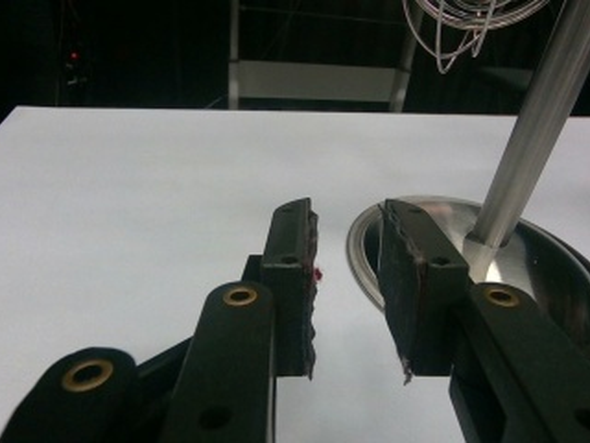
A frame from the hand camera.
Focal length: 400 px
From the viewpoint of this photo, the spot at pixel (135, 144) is 31.7 centimeters away.
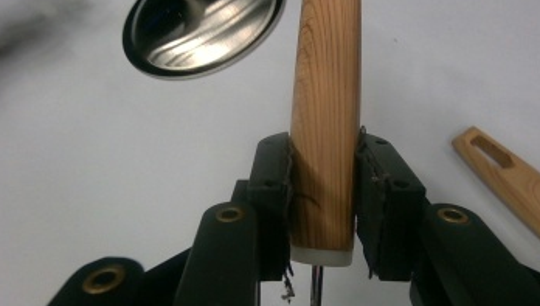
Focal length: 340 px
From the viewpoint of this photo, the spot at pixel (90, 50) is 30.8 centimeters away.
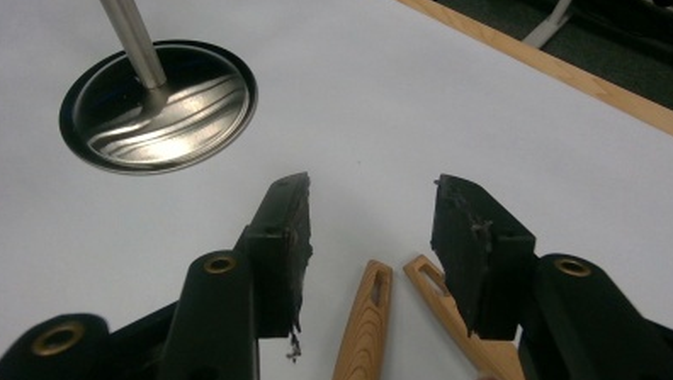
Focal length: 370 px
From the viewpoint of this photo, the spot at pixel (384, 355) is 19.9 centimeters away.
